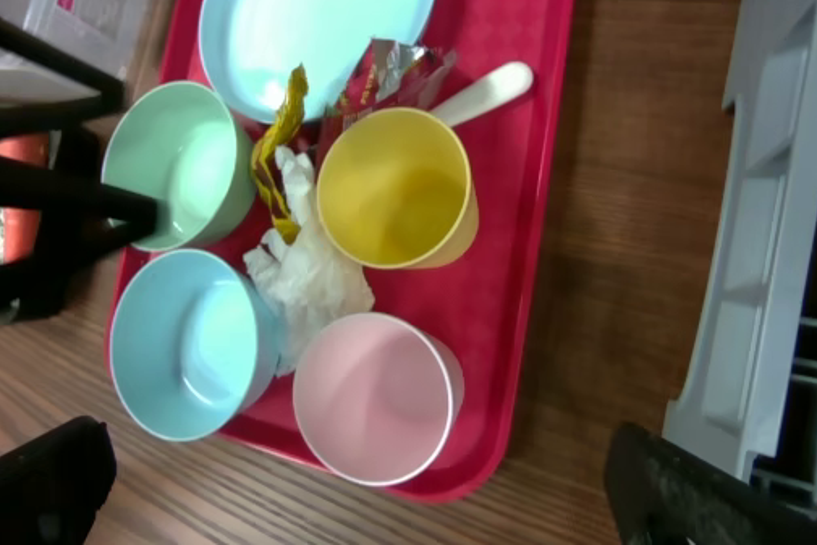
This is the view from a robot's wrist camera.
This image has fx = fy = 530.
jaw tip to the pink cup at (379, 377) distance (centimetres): 21.7
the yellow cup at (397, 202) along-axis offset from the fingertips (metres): 0.226
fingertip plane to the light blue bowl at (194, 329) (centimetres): 25.2
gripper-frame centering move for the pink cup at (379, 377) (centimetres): 1.4 right, 12.3 down
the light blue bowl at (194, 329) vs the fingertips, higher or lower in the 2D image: higher
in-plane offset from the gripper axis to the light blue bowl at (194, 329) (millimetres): 117 left, 138 down
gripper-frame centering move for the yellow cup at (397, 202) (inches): 1.0 right, 1.3 down
